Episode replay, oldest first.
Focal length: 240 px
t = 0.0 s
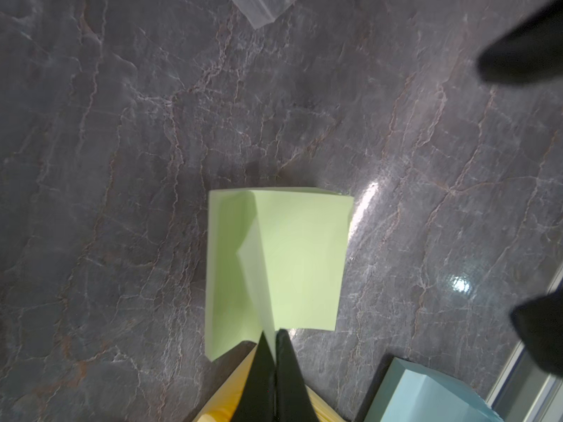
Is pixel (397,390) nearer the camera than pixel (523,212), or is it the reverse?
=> Pixel (397,390)
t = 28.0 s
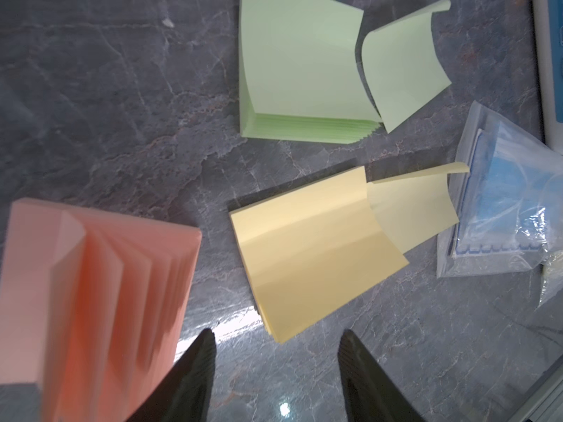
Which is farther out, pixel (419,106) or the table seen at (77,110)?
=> Pixel (419,106)
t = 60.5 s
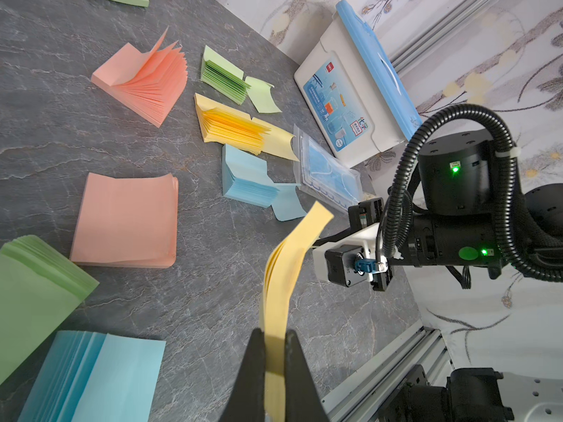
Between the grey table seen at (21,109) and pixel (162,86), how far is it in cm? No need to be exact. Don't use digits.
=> Twelve centimetres
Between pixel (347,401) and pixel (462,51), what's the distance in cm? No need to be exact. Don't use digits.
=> Eighty-eight centimetres
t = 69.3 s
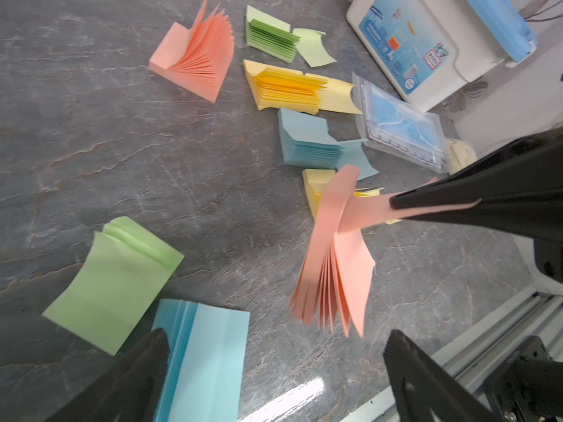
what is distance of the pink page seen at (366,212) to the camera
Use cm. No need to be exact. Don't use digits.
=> Thirteen centimetres
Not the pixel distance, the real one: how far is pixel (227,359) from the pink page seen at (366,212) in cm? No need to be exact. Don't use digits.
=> Fifteen centimetres
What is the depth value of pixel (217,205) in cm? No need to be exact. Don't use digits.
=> Twenty-four centimetres
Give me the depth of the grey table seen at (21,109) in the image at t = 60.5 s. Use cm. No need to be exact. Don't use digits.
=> Nineteen centimetres
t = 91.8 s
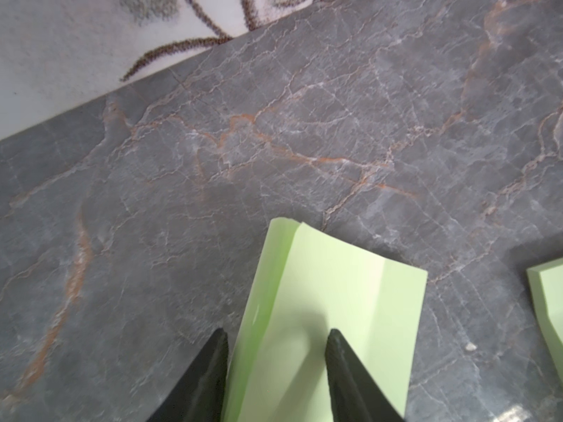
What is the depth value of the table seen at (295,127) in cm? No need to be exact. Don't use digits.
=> Thirteen centimetres
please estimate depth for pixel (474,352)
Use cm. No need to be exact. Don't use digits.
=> Eleven centimetres
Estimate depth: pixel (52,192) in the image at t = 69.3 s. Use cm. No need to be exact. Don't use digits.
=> Eighteen centimetres
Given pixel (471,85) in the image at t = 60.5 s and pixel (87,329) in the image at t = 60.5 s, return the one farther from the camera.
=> Pixel (471,85) in the image at t = 60.5 s
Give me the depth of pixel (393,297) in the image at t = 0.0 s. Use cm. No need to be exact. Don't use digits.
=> Seventeen centimetres
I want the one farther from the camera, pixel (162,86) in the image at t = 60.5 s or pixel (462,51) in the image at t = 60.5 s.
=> Pixel (462,51) in the image at t = 60.5 s
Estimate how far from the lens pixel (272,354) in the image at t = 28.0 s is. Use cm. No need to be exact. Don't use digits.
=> Seventeen centimetres
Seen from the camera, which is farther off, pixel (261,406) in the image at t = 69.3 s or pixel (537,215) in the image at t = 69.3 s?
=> Pixel (261,406) in the image at t = 69.3 s
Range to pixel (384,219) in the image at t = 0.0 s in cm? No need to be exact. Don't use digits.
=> Sixteen centimetres
